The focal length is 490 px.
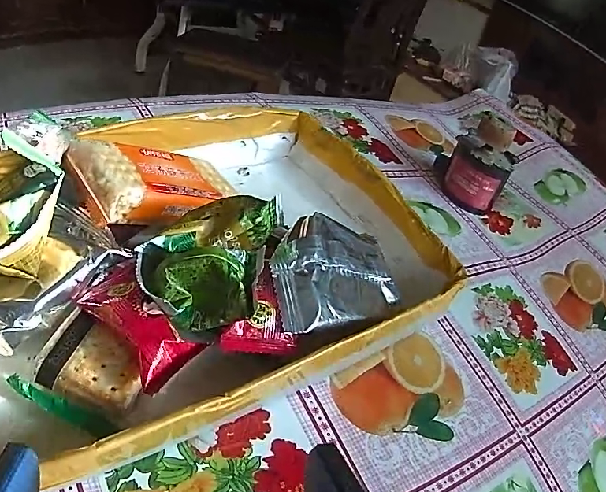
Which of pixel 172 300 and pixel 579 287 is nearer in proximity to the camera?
pixel 172 300

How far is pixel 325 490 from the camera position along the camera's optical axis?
9.5 cm

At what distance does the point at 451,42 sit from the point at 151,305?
9.447ft

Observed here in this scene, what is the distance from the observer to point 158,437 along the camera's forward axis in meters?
0.164

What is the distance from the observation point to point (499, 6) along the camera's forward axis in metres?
2.272

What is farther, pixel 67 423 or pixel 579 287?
pixel 579 287

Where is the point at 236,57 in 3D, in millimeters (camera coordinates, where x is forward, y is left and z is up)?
(1467, 179, 604)

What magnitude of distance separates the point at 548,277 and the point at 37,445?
1.341 feet

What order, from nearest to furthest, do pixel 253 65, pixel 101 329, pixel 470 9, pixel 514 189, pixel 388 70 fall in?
pixel 101 329 < pixel 514 189 < pixel 253 65 < pixel 388 70 < pixel 470 9

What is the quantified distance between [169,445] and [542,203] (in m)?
0.456

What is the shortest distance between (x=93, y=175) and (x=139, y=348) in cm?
10.3

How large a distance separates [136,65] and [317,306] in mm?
2312

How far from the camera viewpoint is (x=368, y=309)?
0.819ft

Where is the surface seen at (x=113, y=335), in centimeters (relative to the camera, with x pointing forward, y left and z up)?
(19.8, 8.2, -3.9)

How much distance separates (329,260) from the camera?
242 millimetres

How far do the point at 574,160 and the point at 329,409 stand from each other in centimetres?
51.0

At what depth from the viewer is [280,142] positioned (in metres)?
0.375

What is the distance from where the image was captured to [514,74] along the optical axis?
91.22 inches

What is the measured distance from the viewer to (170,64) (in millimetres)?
1472

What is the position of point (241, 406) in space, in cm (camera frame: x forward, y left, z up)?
(19.0, 2.4, -6.5)

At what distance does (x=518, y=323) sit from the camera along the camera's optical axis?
33.5cm

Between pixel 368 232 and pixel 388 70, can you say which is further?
pixel 388 70

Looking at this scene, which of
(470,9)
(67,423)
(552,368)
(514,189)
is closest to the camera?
(67,423)
